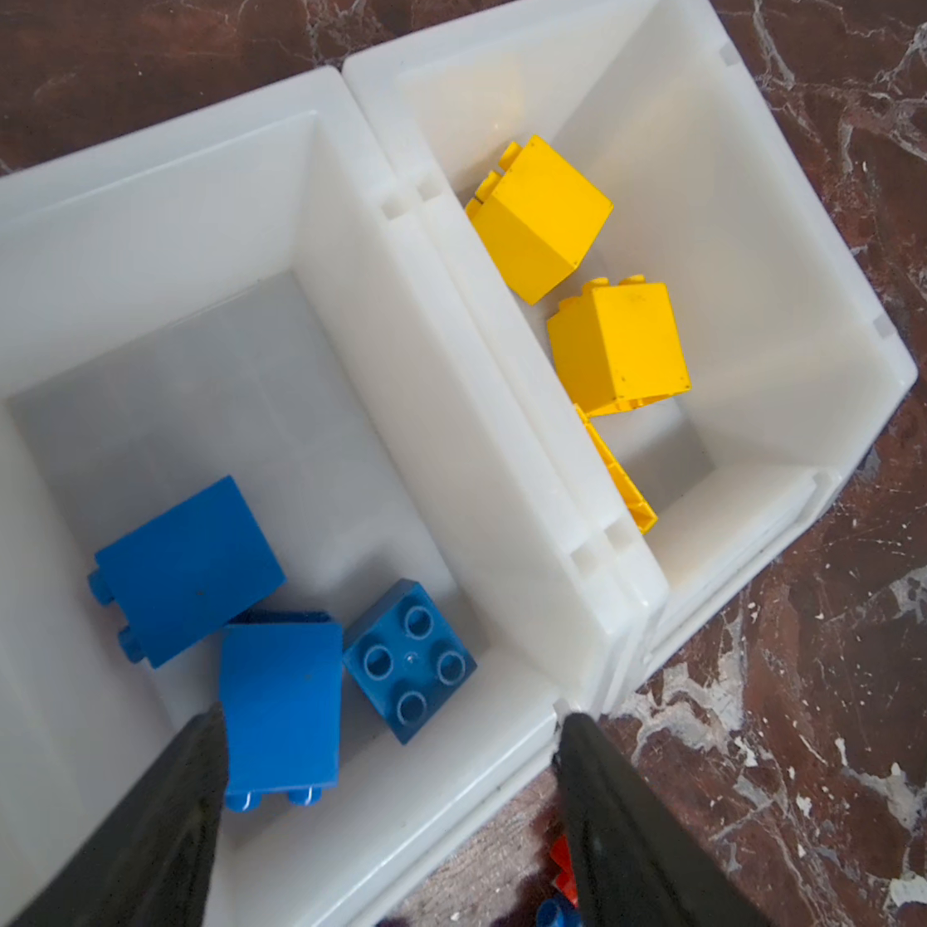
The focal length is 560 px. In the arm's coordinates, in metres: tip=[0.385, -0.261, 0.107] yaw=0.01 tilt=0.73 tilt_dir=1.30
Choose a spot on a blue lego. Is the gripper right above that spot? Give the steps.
Blue lego: at (284, 708)
Going straight down, the gripper lands at: (332, 681)
Error right in the picture ≈ -0.012 m
Error up in the picture ≈ -0.006 m
Picture right, in the arm's axes = (cos(yaw), sin(yaw)) = (cos(0.01), sin(0.01)) = (1.000, 0.010)
Picture up, in the arm's axes = (-sin(yaw), cos(yaw)) = (-0.010, 1.000)
Move = error right × picture right + error up × picture up = -0.012 × (1.000, 0.010) + (-0.006) × (-0.010, 1.000) = (-0.012, -0.006) m
Goal = tip + move = (0.385, -0.261) + (-0.012, -0.006) = (0.373, -0.267) m
Length of the move = √((-0.012)² + (-0.006)²) = 0.013 m
Lined up (within 0.02 m)? 0.013 < 0.02, so yes
